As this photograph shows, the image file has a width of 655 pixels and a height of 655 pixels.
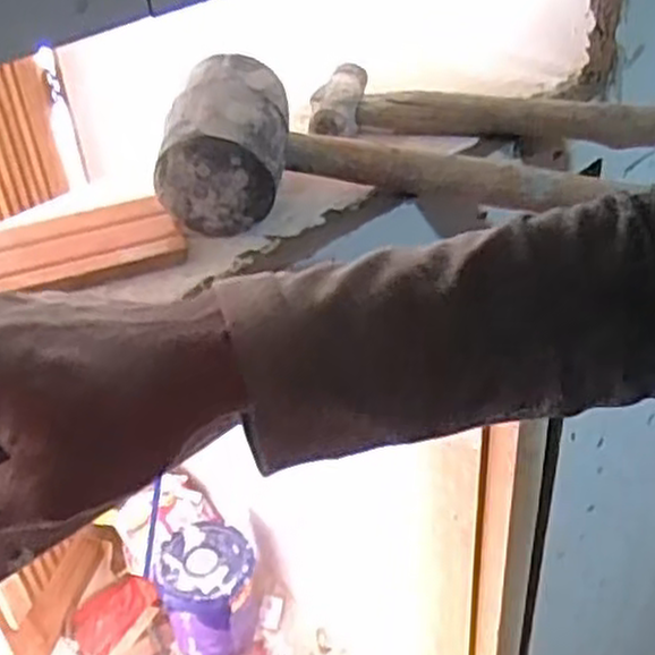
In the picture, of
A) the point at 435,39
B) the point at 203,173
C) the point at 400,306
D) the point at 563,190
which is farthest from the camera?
the point at 435,39

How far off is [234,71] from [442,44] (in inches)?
7.85

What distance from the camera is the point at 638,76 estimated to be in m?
0.631

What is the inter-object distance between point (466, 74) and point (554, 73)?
0.068 meters

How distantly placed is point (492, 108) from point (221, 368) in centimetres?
30.7

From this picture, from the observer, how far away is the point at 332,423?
34.8cm

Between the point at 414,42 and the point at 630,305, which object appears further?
the point at 414,42

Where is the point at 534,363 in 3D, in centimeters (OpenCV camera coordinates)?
(8.4, 1.4, 35.0)

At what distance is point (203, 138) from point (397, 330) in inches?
6.67

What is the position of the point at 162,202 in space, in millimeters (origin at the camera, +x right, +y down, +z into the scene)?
(-89, -68, 473)

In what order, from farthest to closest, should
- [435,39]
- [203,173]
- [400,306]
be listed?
[435,39]
[203,173]
[400,306]

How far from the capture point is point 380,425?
0.357 meters

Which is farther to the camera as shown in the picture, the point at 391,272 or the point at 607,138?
the point at 607,138

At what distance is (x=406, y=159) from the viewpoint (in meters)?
0.493

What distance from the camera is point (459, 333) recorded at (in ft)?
1.124

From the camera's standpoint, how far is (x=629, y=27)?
0.589 meters

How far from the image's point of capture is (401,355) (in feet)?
1.121

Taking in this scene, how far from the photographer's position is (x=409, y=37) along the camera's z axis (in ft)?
1.987

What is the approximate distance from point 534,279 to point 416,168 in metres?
0.167

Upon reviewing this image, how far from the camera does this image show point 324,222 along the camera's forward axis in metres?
0.497

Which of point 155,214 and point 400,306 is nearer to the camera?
point 400,306

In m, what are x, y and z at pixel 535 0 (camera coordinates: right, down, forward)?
(0.147, -0.230, 0.590)

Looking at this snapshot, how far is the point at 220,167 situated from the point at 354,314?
0.495 ft
